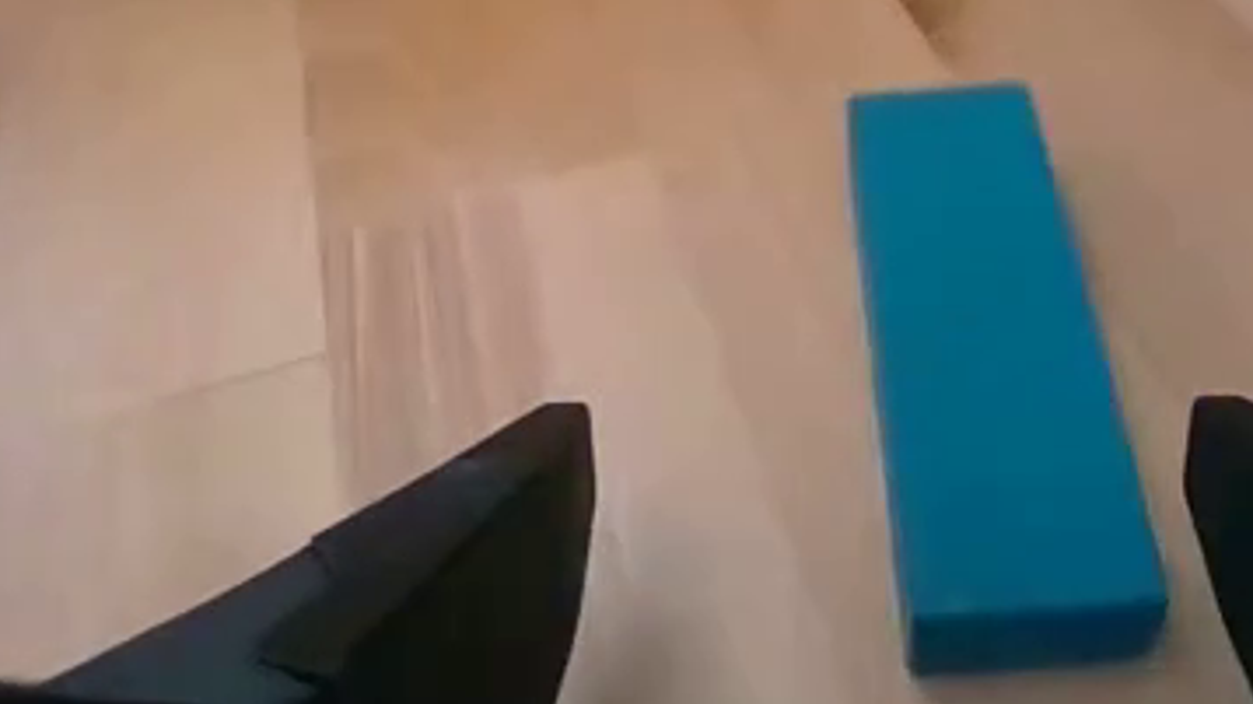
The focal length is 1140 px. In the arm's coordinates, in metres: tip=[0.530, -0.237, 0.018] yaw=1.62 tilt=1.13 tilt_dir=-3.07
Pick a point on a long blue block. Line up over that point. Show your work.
Long blue block: pixel (1002, 373)
Going straight down, the gripper lands at: (887, 473)
Error right in the image: about 0.013 m
Error up in the image: about 0.011 m
Image right, in the arm's axes = (cos(yaw), sin(yaw)) = (cos(1.62), sin(1.62)) = (-0.049, 0.999)
Image up, in the arm's axes = (-sin(yaw), cos(yaw)) = (-0.999, -0.049)
Move = error right * image right + error up * image up = 0.013 * (-0.049, 0.999) + 0.011 * (-0.999, -0.049) = (-0.012, 0.012) m
Goal = tip + move = (0.530, -0.237) + (-0.012, 0.012) = (0.518, -0.225) m
Distance to move = sqrt((-0.012)^2 + 0.012^2) = 0.017 m
Already lined up (within 0.02 m)? 0.017 < 0.02, so yes
